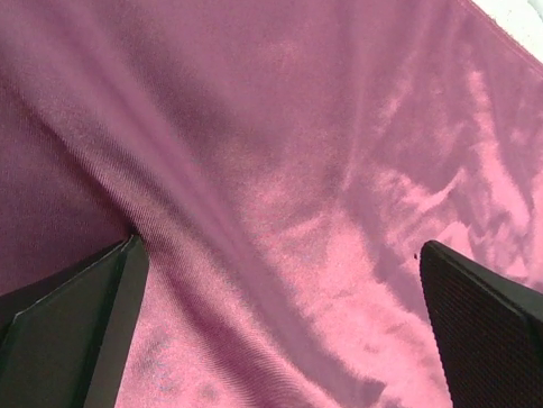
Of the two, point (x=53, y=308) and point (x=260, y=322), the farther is point (x=260, y=322).
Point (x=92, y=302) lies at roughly 11 centimeters from the camera.
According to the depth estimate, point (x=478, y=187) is 28 centimeters from the camera.
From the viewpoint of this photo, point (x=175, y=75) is 15 centimeters away.
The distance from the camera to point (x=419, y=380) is 29 centimeters.
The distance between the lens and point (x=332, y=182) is 20 centimeters.
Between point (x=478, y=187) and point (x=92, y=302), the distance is 24 centimeters.
